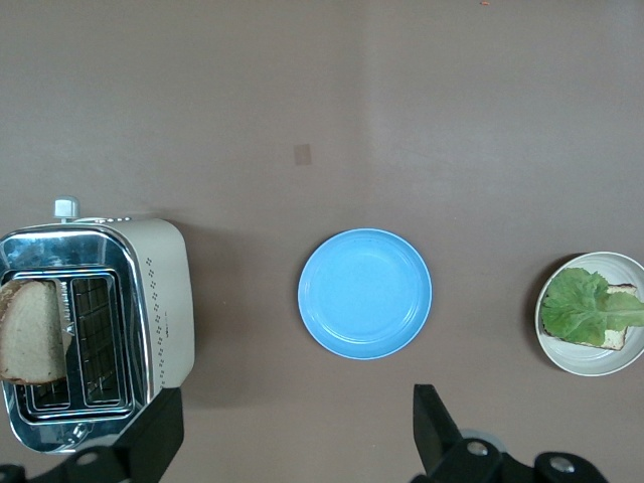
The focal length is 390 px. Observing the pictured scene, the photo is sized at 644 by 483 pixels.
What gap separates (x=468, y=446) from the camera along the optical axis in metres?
0.105

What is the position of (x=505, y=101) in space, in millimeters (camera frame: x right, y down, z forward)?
(268, -215, 576)

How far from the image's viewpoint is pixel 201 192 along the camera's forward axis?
0.571 m

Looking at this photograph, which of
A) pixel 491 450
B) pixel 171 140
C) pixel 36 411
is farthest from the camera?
pixel 171 140

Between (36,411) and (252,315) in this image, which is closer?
(36,411)

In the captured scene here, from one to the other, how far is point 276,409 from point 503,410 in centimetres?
37.0

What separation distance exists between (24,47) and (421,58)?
556 mm

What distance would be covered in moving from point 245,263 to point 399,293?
9.37 inches

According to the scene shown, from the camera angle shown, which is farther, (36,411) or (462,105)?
(462,105)

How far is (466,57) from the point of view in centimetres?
56.6

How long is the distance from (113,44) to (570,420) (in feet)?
2.988

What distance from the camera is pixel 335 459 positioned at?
2.065 ft

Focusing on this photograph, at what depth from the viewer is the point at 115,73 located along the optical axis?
54.6 cm

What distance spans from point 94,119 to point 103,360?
340 millimetres

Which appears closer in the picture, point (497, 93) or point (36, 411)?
point (36, 411)

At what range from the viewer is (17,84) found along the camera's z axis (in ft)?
1.778

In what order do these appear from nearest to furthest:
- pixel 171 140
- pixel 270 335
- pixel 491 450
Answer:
pixel 491 450, pixel 171 140, pixel 270 335

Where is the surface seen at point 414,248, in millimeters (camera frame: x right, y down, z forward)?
(135, 3, 595)

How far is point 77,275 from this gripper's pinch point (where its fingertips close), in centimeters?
33.7

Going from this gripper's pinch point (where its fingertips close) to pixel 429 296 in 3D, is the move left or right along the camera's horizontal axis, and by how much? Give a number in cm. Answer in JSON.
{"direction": "right", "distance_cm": 16.6}

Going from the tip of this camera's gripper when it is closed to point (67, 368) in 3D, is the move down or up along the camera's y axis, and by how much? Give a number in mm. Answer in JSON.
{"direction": "down", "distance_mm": 68}

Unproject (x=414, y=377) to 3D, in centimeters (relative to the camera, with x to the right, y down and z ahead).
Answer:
(14.1, 21.0, 61.9)

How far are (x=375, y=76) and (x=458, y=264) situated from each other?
0.306m

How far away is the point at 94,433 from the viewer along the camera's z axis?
0.420 m

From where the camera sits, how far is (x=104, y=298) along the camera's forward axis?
44.2 centimetres

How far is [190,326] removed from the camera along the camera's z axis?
1.829 feet

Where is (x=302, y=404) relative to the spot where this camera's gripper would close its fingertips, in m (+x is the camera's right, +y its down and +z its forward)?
(-0.026, 0.188, 0.452)
